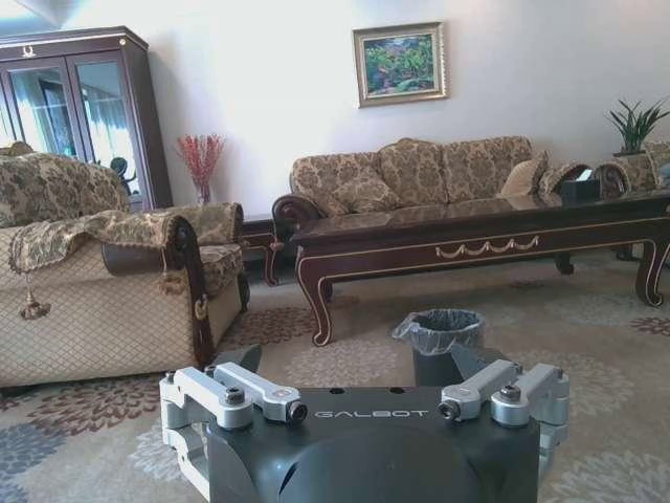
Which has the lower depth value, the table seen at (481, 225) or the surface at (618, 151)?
The table seen at (481, 225)
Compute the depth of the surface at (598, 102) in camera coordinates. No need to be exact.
Approximately 3.7 m
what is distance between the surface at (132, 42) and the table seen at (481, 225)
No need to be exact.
Approximately 3.1 m
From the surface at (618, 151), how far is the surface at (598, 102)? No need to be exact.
Approximately 0.5 m
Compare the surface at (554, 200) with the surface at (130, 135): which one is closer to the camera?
The surface at (554, 200)
